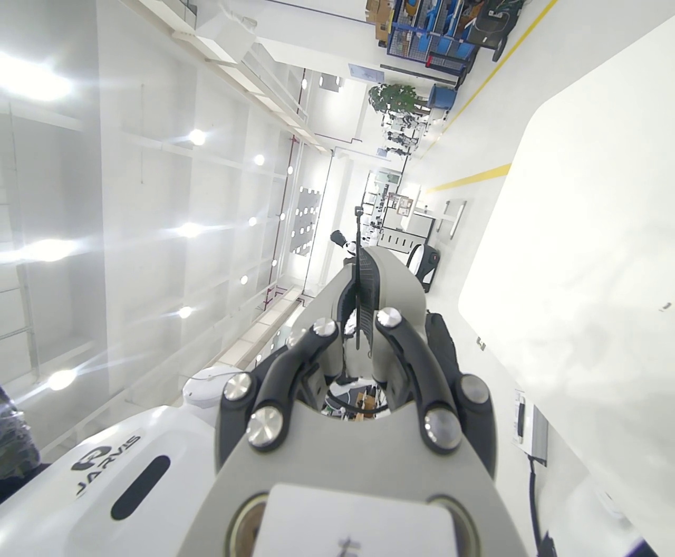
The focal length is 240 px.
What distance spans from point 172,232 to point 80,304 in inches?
67.80

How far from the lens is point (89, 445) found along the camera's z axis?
0.33 m

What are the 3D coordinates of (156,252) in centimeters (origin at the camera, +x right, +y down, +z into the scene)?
(-382.9, -15.6, 447.8)

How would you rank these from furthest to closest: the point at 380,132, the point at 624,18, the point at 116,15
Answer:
the point at 380,132, the point at 116,15, the point at 624,18

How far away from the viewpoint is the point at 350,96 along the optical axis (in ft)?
22.69

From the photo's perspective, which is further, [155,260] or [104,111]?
[155,260]

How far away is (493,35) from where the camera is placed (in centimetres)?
283.2

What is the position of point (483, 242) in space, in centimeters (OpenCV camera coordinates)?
(36.6, -5.3, 68.2)

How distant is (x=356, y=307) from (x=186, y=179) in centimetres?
598.2

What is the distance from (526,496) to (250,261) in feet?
23.73

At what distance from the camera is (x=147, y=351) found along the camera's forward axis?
4685 mm

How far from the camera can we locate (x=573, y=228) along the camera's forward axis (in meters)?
0.39

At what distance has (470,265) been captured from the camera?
2236 millimetres

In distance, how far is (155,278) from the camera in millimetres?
4542

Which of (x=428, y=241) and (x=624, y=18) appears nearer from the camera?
(x=624, y=18)

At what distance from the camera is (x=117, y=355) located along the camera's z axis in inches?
165.29

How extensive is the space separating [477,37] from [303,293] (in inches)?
290.90
